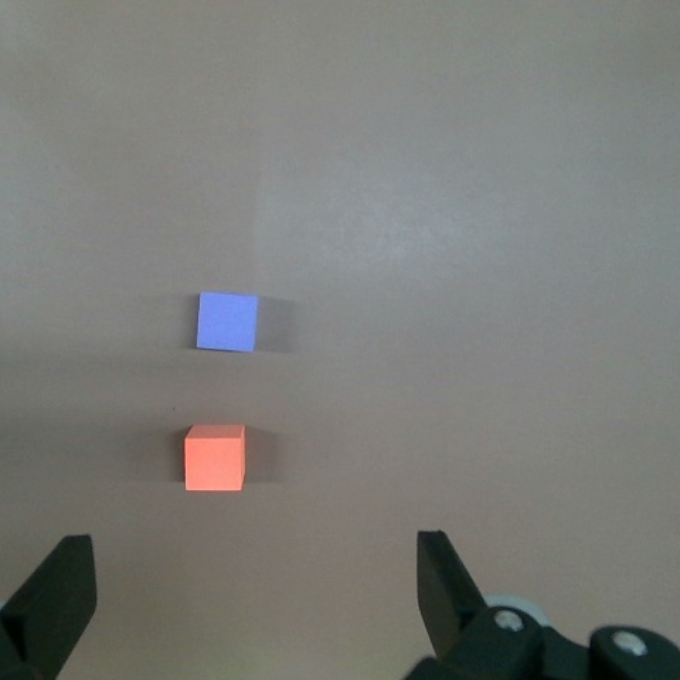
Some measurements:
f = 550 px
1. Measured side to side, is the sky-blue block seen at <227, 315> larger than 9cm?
no
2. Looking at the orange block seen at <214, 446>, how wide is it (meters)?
about 0.067m
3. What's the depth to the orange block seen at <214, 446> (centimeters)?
about 61.1cm
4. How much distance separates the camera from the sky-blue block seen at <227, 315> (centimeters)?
about 59.0cm
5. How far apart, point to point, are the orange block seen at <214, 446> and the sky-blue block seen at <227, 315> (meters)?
about 0.148m
